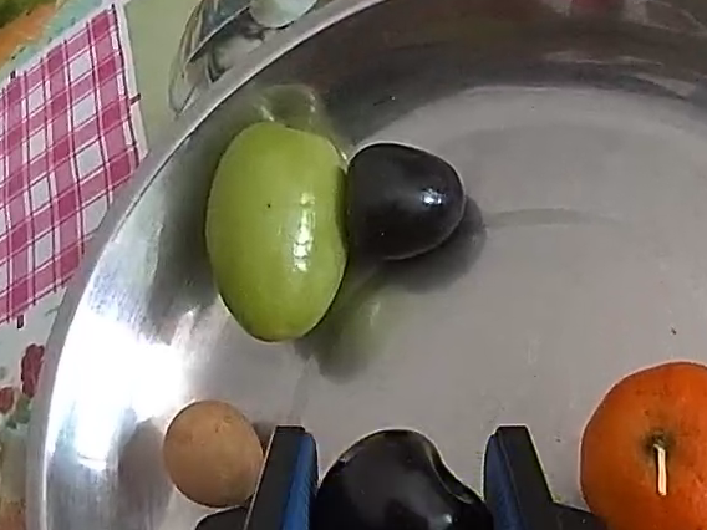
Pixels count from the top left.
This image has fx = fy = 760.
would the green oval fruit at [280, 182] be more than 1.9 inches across Nope.
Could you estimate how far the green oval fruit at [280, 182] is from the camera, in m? 0.177 metres.
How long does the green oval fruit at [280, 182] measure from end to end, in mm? 52 millimetres.
